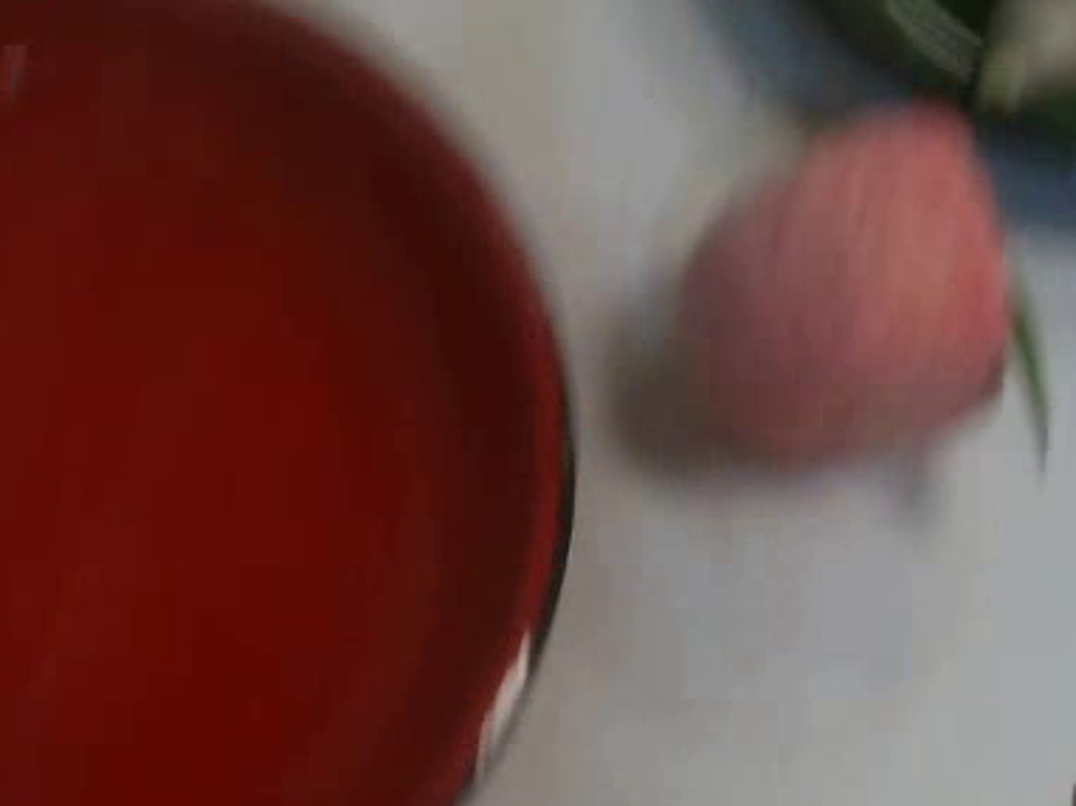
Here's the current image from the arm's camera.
The peach near column 849, row 283 is approximately 6.8 centimeters in width.
Judging by eye, the peach near column 849, row 283 is 34.8 centimeters from the camera.
From the lens, the red plate near column 9, row 480 is about 38.8 centimeters away.
